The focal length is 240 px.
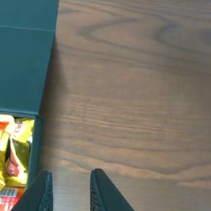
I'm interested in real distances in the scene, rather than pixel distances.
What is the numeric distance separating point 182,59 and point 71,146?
0.25m

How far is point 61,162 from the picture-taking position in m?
0.39

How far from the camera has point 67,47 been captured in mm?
420

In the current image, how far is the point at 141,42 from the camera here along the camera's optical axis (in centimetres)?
44.4

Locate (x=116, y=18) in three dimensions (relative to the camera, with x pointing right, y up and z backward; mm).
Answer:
(19, 163, -444)

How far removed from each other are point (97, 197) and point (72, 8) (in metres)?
0.42

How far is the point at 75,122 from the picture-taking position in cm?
40.2

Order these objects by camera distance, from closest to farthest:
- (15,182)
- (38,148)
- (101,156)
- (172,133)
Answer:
(15,182), (38,148), (101,156), (172,133)

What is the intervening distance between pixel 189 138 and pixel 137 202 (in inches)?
5.54

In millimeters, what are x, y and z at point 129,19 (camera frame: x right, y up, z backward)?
(43, 161, -448)

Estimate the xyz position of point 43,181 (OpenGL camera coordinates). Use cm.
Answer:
(-2.1, -2.6, -7.9)

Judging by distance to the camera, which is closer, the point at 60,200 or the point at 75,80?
the point at 60,200

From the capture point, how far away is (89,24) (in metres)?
0.43

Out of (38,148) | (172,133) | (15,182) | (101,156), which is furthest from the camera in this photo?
(172,133)

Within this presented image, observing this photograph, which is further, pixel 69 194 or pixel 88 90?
pixel 88 90

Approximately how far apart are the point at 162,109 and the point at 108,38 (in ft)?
0.52

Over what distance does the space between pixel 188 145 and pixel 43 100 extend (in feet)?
0.85

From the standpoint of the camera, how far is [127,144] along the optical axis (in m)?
0.41

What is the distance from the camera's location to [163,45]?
0.45m

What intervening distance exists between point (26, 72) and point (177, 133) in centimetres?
27.4

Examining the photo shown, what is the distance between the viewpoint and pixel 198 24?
46.8 centimetres

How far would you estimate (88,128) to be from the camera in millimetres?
404

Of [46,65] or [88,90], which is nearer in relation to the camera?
[46,65]
